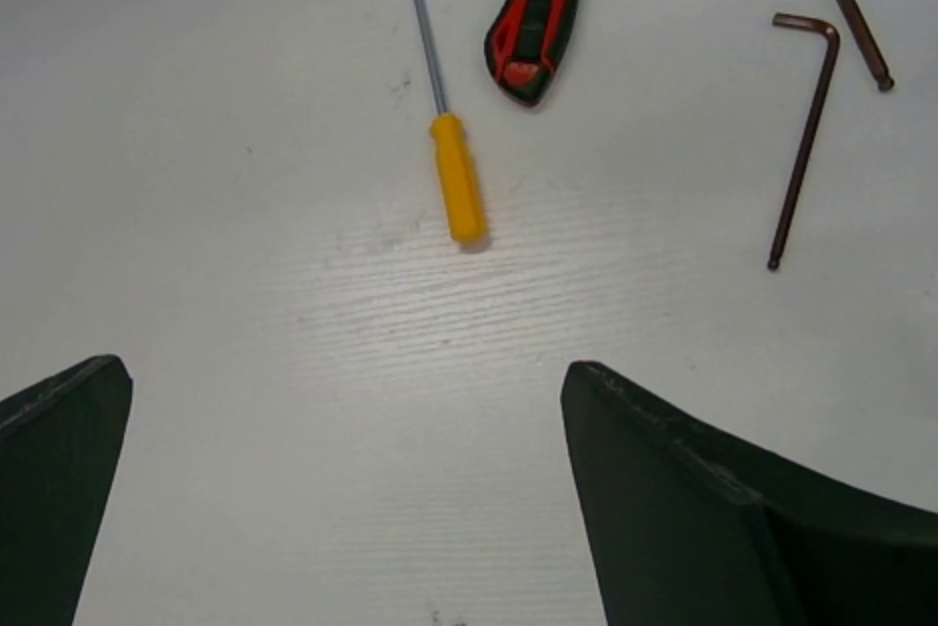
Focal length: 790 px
If you swept your eyes up from the bottom edge of the picture, which of the yellow-handled screwdriver at (x=457, y=175) or the red-and-black knife at (x=529, y=35) would you come to first? Return JSON.
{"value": "the yellow-handled screwdriver"}
If the image is read out row by row starting from the top, is the yellow-handled screwdriver at (x=457, y=175) reached after the red-and-black knife at (x=529, y=35)? Return JSON.
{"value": "yes"}
